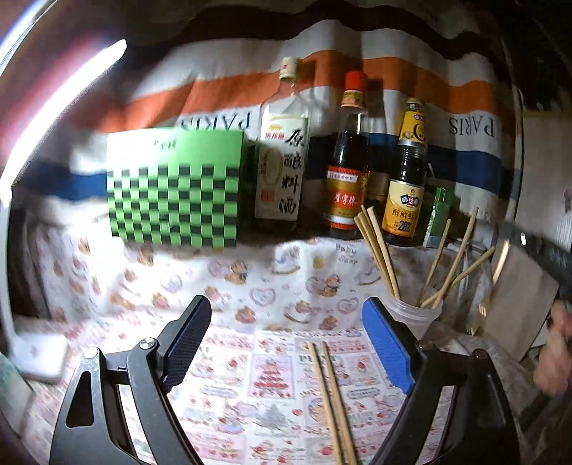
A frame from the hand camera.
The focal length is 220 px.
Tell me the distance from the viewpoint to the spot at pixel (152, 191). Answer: about 210 mm
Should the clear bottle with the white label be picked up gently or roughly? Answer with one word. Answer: Gently
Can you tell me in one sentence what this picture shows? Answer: A gripper with two dark fingers faces a patterned cloth holding a green checkered box, several bottles, and a white tub of chopsticks, with a striped cloth hanging behind.
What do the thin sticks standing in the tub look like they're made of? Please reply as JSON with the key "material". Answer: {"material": "wood"}
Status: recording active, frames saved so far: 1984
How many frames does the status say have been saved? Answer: 1984 frames
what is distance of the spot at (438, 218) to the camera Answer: about 307 mm
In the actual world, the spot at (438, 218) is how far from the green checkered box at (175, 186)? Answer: about 392 mm
